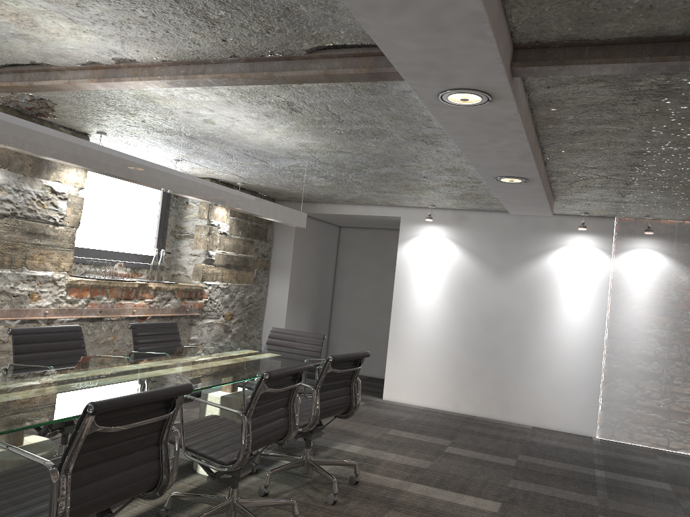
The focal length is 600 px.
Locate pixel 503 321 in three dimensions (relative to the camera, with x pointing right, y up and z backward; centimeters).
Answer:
(164, -65, -617)

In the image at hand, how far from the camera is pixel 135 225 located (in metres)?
5.58

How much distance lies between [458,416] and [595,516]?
8.30 ft

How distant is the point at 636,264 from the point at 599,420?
118 inches

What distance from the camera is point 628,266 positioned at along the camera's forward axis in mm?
3488

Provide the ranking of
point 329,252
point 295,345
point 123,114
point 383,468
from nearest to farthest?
1. point 123,114
2. point 383,468
3. point 295,345
4. point 329,252

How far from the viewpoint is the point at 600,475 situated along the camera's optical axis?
449cm

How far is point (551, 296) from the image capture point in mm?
6014

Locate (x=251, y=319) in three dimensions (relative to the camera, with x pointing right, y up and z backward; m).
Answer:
(-1.08, -0.71, -6.92)

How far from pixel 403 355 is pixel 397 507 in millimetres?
3147

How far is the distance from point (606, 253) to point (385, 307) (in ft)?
10.1

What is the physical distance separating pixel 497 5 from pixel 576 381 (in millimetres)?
4922

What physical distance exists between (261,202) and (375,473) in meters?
1.95

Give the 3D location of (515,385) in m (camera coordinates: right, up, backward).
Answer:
(1.74, -1.29, -6.08)

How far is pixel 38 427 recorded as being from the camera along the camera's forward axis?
3098 millimetres

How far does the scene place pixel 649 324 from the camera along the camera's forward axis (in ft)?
7.12

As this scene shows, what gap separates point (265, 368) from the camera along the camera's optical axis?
3.46 meters

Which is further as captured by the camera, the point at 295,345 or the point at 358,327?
the point at 358,327

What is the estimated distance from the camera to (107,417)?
1.86 meters

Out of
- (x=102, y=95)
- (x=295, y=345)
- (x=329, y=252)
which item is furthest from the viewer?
(x=329, y=252)

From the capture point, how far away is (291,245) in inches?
281

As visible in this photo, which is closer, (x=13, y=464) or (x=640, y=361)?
(x=13, y=464)
